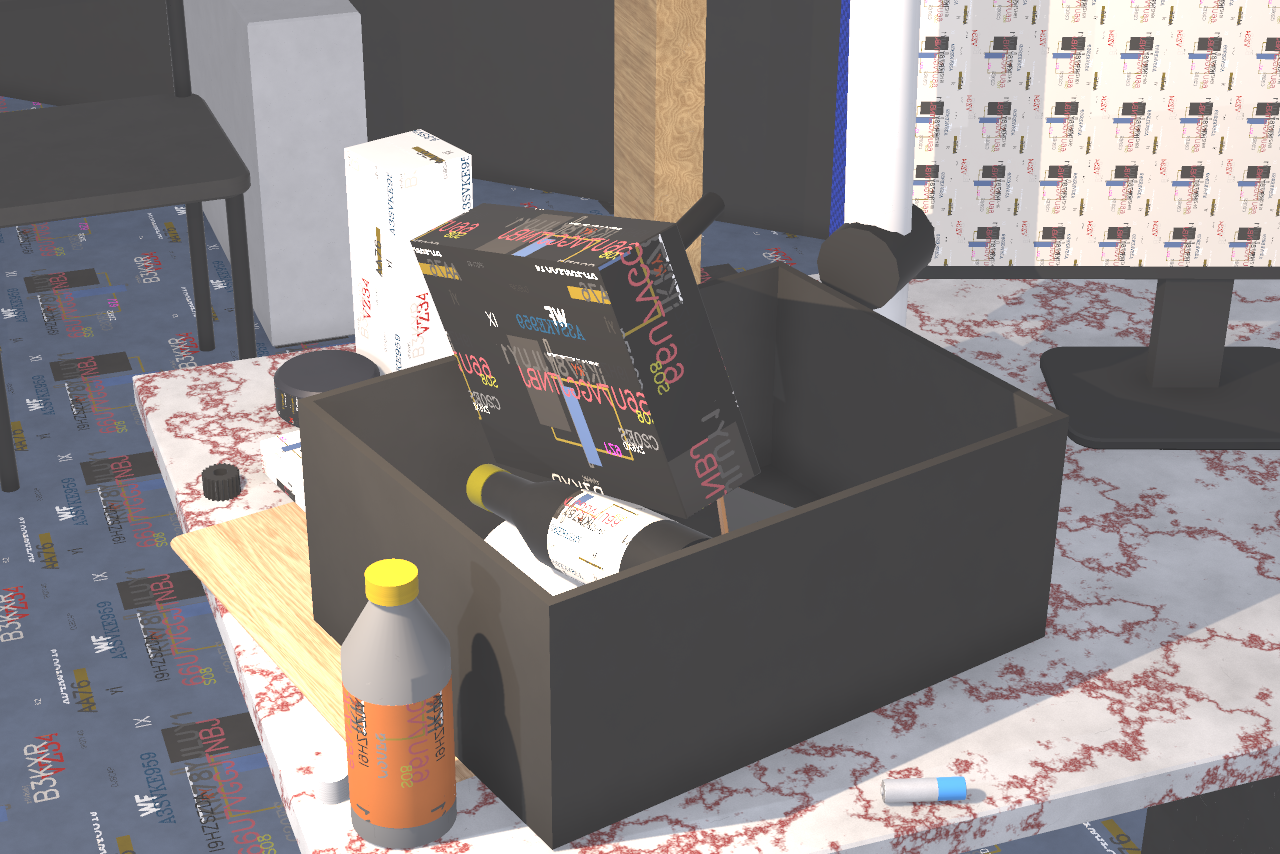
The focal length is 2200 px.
What's the z-distance of the bottle seen at 398,714 from the camera? Round it.

around 125 centimetres

What's the z-distance of the battery seen at 923,789 from the camera? Round it.

around 133 centimetres

What's the z-distance of the box seen at 381,230 from the camera? Round it.

around 173 centimetres

What's the z-distance of the gear seen at 221,482 from the camera? Round it.

around 165 centimetres

What's the z-distance of the surface at 840,11 from the camera? Round it.

around 403 centimetres

